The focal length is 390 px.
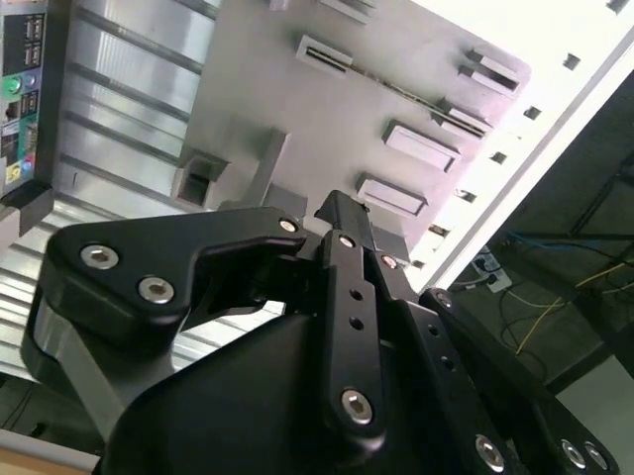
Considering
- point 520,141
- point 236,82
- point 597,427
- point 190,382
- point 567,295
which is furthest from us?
point 597,427

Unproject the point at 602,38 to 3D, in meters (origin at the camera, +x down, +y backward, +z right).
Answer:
(-0.135, -0.267, 0.198)

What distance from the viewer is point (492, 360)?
103 mm

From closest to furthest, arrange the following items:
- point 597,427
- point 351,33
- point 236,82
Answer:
point 351,33
point 236,82
point 597,427

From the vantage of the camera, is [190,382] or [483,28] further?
[483,28]

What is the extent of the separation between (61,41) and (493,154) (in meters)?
0.330

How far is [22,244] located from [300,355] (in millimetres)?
413

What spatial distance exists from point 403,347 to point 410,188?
24.5 cm

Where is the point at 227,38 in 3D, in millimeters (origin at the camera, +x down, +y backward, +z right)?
(-137, -272, -61)

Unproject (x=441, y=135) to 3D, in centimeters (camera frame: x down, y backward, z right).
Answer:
(-7.6, -29.9, 9.6)

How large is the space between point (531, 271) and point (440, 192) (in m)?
1.187

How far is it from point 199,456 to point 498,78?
0.920 feet

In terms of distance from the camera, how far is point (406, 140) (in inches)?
11.52

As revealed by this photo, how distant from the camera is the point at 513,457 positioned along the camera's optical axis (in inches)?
2.69

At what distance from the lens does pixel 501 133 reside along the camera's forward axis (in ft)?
1.002

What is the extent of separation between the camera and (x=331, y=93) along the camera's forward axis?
28.7 cm

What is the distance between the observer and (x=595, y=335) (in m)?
1.524

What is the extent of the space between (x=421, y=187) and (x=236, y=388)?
0.283 meters

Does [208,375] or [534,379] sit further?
[534,379]

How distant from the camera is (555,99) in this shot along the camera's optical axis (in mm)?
290

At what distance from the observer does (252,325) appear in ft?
1.411

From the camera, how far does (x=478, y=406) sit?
7.7 cm

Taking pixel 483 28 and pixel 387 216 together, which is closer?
pixel 483 28
